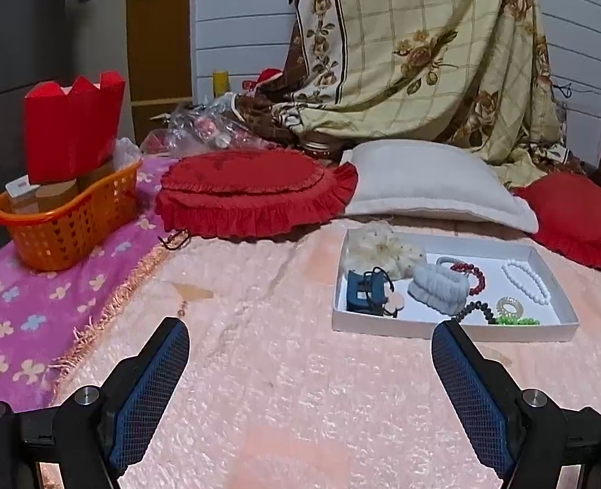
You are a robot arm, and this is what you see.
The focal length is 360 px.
how far away is the spot at pixel (450, 183) from the camera in this shot
A: 25 inches
B: 14 inches
C: 8 inches
Answer:
A
which of the spot at pixel (472, 26) and the spot at pixel (181, 23) does the camera see from farther away
A: the spot at pixel (472, 26)
B: the spot at pixel (181, 23)
Answer:
B
quick q: the spot at pixel (196, 385) under 5.5 inches from the cam?
A: No
B: Yes
Answer:
A
Depth to the spot at pixel (367, 194), please.
A: 16 inches
B: 26 inches
Answer:
B
